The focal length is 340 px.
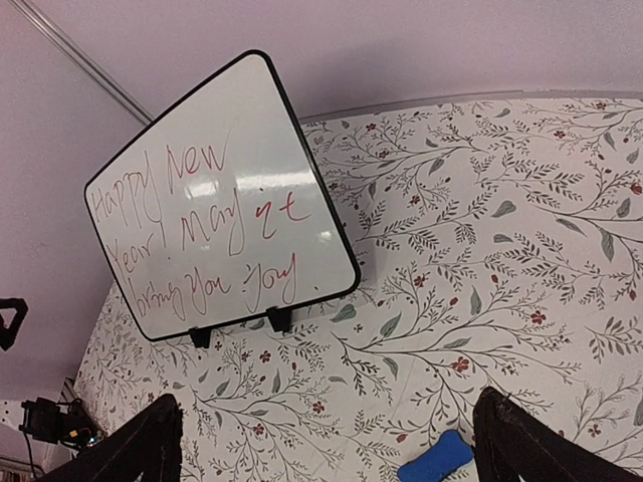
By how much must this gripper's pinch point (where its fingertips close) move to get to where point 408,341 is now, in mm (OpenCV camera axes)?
(88, 56, 251)

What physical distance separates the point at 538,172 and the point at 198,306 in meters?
0.48

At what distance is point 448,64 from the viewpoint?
452 millimetres

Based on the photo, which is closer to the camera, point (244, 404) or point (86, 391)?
point (244, 404)

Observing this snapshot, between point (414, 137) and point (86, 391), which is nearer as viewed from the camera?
point (414, 137)

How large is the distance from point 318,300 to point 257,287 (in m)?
0.08

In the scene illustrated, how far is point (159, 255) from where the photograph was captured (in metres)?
0.46

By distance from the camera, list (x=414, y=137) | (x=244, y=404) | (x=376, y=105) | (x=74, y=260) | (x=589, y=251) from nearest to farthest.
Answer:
1. (x=589, y=251)
2. (x=244, y=404)
3. (x=414, y=137)
4. (x=376, y=105)
5. (x=74, y=260)

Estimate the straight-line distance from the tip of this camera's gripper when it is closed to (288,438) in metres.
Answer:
0.31

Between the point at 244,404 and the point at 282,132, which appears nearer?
the point at 282,132

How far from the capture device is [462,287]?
343 mm

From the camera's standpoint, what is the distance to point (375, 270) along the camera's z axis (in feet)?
1.34

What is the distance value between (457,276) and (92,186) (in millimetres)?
566

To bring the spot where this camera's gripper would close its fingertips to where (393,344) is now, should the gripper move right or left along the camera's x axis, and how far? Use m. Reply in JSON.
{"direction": "right", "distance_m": 0.074}

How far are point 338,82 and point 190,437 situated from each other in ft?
2.04

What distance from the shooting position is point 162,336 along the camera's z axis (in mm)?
511

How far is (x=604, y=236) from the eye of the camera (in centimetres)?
28.0

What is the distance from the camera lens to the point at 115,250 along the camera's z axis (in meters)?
0.50

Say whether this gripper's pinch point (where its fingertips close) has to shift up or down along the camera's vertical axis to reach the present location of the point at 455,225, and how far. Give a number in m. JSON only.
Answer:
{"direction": "up", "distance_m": 0.069}

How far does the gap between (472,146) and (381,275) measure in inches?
8.57

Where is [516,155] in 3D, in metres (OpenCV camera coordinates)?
(0.248, -0.108, 0.382)

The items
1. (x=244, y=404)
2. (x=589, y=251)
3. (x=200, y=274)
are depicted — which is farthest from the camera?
(x=200, y=274)

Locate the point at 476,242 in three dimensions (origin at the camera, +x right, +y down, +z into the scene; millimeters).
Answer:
(172, 3, 359)

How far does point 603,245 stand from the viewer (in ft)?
0.91

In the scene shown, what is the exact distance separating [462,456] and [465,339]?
0.383 ft

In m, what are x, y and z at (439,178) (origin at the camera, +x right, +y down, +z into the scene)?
(0.152, -0.080, 0.427)

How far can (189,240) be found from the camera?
1.421ft
